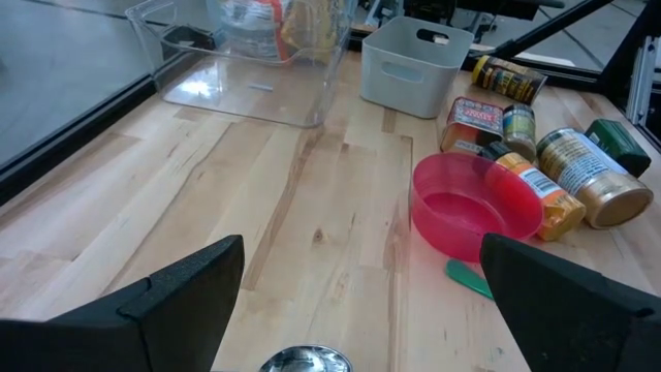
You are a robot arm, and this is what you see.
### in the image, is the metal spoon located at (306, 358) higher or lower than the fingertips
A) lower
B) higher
A

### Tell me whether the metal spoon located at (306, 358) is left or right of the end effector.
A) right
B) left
B

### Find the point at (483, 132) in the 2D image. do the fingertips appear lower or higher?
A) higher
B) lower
B

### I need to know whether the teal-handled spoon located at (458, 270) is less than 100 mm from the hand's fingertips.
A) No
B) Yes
A

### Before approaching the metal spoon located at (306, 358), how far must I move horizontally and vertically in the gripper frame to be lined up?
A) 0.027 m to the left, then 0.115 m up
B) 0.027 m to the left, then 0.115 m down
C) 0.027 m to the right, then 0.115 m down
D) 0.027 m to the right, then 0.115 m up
B

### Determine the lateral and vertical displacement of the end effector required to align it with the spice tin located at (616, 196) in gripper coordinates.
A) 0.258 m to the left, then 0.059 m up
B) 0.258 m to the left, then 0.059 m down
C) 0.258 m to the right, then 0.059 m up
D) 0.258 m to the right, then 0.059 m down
D

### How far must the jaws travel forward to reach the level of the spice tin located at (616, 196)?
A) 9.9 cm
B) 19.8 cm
B

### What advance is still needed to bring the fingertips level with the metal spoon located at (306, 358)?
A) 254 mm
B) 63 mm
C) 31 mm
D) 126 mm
B

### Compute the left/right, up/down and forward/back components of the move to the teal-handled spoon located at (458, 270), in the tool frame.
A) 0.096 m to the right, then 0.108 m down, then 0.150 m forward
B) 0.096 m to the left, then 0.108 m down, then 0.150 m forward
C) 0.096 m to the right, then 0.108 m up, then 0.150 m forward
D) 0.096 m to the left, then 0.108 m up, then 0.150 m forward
A

